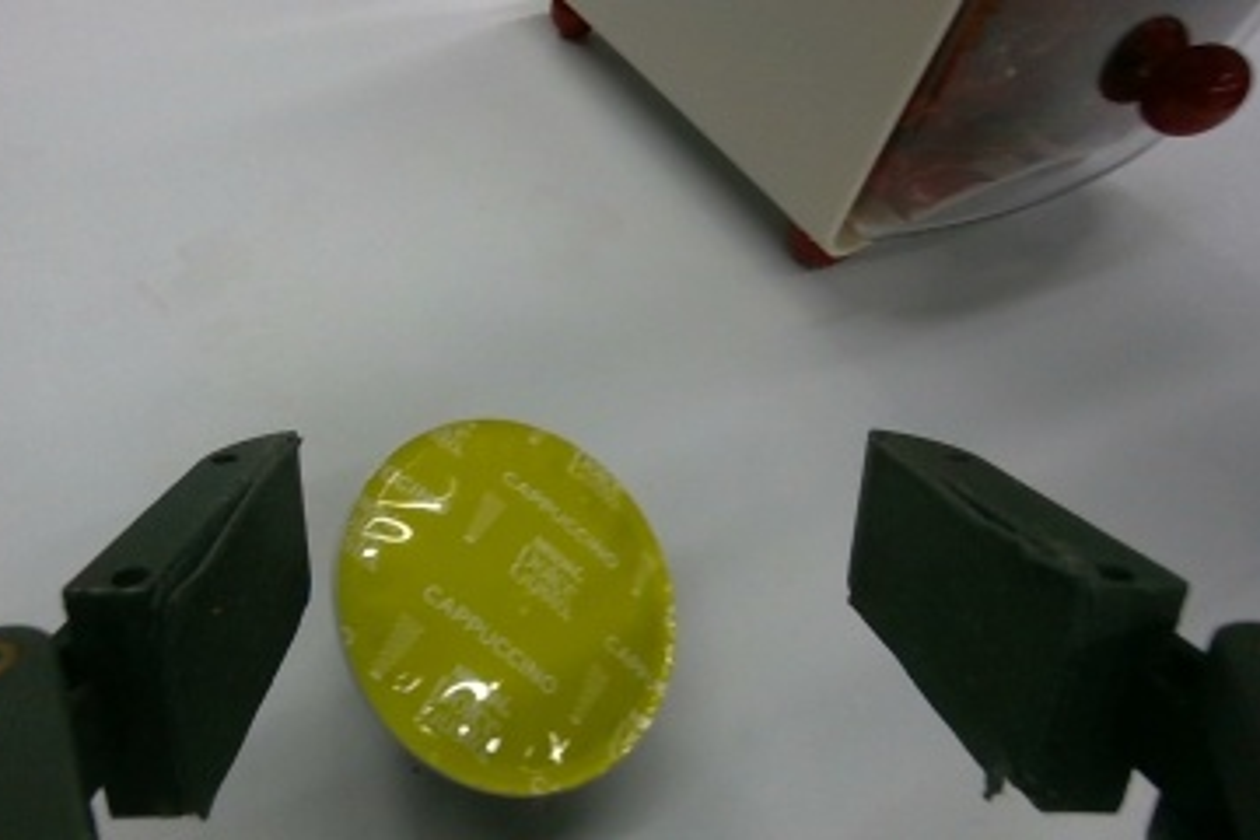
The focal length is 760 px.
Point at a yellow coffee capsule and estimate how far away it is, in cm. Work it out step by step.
Pixel: (509, 607)
Opposite edges: (419, 435), (591, 779)
Size in the image = √((591 − 419)² + (779 − 435)²) = 385 px
Physical size ≈ 5.8 cm
Distance from the camera = focal length × physical size ÷ size in the image = 760 × 5.8 ÷ 385 = 11.4 cm
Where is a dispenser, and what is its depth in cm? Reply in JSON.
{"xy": [831, 106], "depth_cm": 16.1}
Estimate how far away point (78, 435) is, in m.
0.16
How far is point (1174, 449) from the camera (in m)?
0.17
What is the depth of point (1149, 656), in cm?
6.3
